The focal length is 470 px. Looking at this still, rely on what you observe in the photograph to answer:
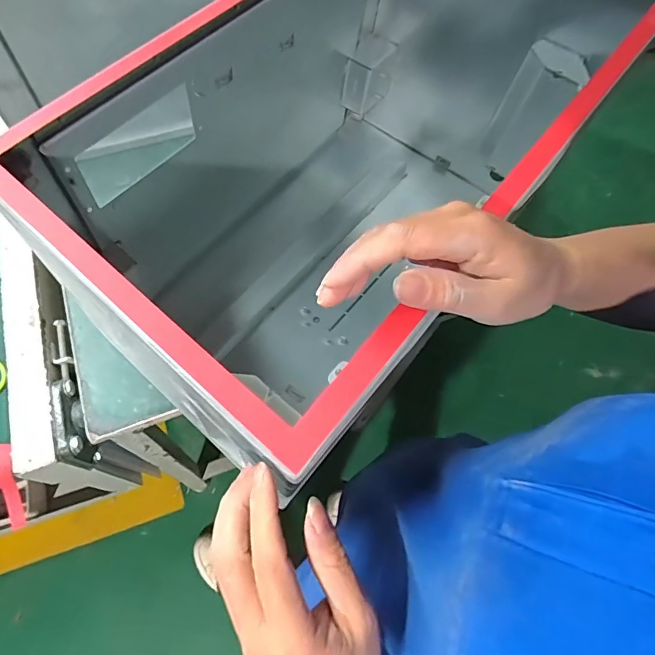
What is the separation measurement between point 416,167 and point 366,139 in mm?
97

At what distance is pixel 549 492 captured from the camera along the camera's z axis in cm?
22.3

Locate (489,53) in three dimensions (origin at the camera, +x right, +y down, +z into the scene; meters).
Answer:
(0.199, -0.344, 0.580)

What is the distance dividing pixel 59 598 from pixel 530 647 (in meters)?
1.294

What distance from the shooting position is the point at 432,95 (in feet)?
2.165

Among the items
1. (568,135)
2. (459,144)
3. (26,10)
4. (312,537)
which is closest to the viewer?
(312,537)

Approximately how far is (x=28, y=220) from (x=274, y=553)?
0.787 feet

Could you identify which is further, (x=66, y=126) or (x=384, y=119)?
(x=384, y=119)

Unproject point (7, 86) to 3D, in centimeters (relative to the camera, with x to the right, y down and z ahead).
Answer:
(-41.0, -30.9, 52.8)

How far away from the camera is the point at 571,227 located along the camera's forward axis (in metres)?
1.729

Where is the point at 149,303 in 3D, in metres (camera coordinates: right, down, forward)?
(-0.103, -0.015, 0.257)

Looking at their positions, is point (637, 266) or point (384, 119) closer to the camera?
point (637, 266)

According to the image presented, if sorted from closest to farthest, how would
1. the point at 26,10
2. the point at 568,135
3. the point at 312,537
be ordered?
the point at 312,537
the point at 568,135
the point at 26,10

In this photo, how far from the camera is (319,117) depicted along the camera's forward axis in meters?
0.672

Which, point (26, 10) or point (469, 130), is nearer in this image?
point (26, 10)

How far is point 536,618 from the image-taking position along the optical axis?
0.192 metres

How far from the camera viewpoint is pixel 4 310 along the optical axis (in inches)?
21.72

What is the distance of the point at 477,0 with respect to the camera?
536mm

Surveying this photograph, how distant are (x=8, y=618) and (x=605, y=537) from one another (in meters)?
1.363

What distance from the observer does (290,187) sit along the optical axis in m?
0.682

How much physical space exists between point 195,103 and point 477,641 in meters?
0.441

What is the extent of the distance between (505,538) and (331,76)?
0.604m

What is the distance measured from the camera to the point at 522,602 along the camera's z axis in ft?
0.649
